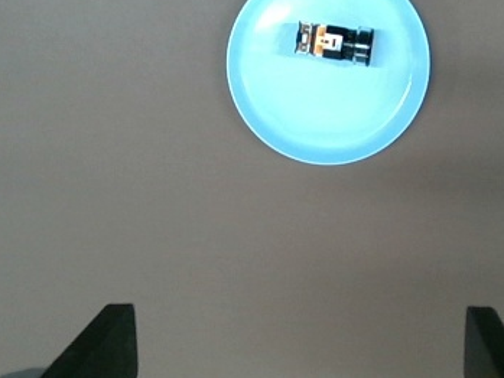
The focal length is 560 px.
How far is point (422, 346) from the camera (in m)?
0.58
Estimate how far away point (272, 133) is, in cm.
53.1
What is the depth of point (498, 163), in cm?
54.6
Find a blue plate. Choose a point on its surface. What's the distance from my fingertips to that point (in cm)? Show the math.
Where the fingertips would meet: at (300, 337), depth ≈ 16.4 cm
Blue plate: at (319, 111), depth ≈ 53.3 cm
Forward = object depth - fingertip depth = 53.3 - 16.4 = 36.9 cm
Right of the fingertips ≈ -0.4 cm
Down from the fingertips ≈ -7.6 cm
Distance = √(forward² + right² + down²) = √(36.9² + (-0.4)² + (-7.6)²) = 37.7 cm
